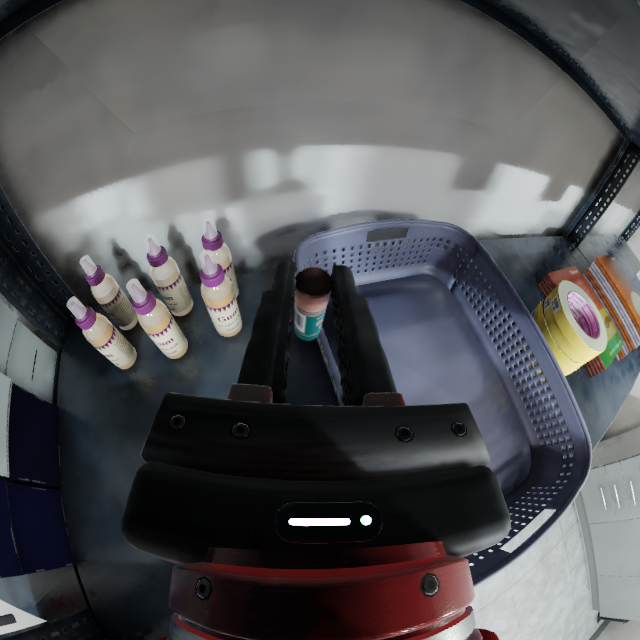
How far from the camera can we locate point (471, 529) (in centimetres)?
3.7

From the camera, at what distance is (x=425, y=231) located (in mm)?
352

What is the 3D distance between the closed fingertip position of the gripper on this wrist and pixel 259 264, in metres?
0.26

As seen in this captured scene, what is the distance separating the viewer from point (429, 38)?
6.60 inches

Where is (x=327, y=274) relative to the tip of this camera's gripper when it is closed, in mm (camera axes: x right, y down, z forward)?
(8, 1, -9)

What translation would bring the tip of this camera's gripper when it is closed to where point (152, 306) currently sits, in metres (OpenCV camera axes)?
(-0.151, 0.014, 0.058)

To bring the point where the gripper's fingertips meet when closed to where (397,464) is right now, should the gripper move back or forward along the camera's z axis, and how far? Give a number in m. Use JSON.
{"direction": "back", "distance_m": 0.114}

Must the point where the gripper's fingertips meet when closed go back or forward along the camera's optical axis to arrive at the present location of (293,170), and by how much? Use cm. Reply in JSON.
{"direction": "forward", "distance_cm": 12.3}

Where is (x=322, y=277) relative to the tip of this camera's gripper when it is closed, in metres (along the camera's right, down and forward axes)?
(0.005, 0.003, -0.010)

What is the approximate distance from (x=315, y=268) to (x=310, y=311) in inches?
1.03

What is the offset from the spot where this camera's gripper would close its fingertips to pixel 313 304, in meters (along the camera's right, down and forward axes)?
(0.000, 0.018, -0.008)

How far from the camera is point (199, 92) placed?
0.581 feet

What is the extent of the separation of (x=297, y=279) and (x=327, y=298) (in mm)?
21

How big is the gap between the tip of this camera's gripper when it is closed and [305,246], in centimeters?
14.7

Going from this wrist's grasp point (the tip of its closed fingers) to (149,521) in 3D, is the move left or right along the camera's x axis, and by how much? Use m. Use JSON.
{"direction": "left", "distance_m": 0.027}

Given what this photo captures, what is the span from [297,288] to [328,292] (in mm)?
17

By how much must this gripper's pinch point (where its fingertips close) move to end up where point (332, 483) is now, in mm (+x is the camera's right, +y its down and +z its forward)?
(6, 59, -118)

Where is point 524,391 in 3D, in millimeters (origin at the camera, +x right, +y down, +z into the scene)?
(271, 95, 289)

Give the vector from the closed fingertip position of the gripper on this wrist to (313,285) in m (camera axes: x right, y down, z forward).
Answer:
(0.000, 0.008, -0.013)

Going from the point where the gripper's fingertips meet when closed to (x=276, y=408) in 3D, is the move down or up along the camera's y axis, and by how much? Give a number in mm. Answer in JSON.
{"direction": "down", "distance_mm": 47}
